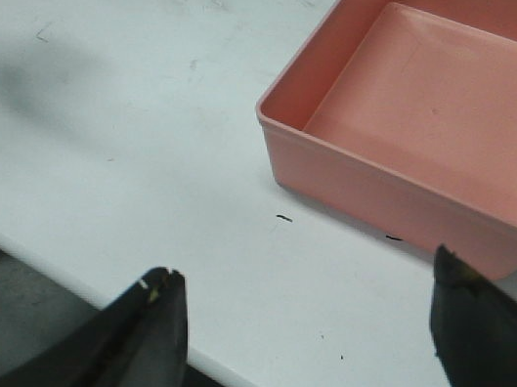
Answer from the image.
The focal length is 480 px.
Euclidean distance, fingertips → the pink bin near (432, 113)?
About 415 millimetres
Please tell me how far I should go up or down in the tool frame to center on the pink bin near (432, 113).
53 millimetres down
